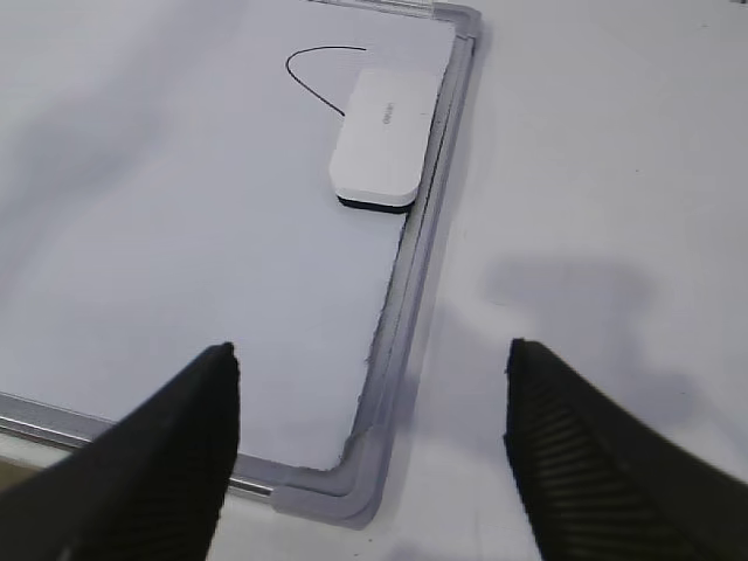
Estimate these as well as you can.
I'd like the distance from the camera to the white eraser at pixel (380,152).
38.9 centimetres

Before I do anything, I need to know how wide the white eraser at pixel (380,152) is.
6.1 centimetres

